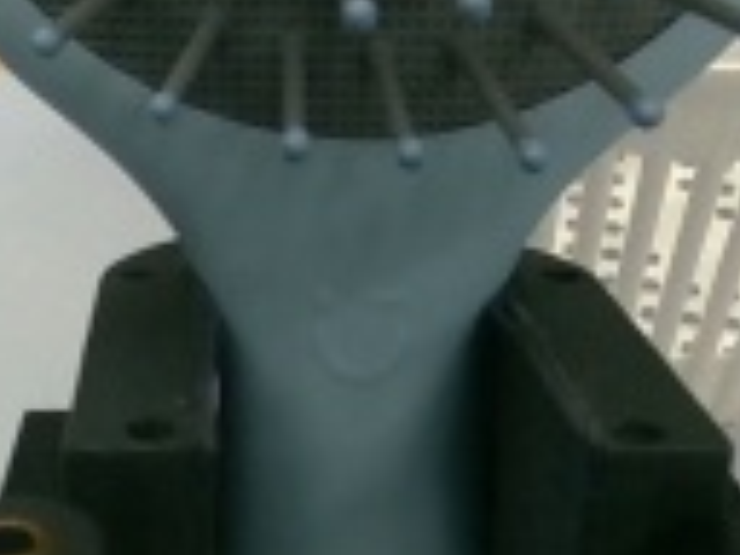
**Question:** For this image, is the spot at x=708, y=465 less than 6 in away from the camera?
**Answer:** yes

**Question:** What's the distance from my viewpoint to the spot at x=95, y=239? In inches, please. Round it.
**Answer:** roughly 12 in

**Question:** Let me know the depth of the spot at x=453, y=430. In inches, please. Round it.
**Answer:** roughly 4 in

**Question:** The spot at x=43, y=130 — depth? In inches, please. Round it.
**Answer:** roughly 13 in

**Question:** What distance is the spot at x=286, y=309 from the camera at? In inches, please. Round it.
**Answer:** roughly 4 in

**Question:** Estimate how far from the lens the spot at x=297, y=37 is. In inches, please. Round it.
**Answer:** roughly 3 in

**Question:** If I'm looking through this camera, how far away is the spot at x=575, y=343? In inches, please. Round it.
**Answer:** roughly 4 in

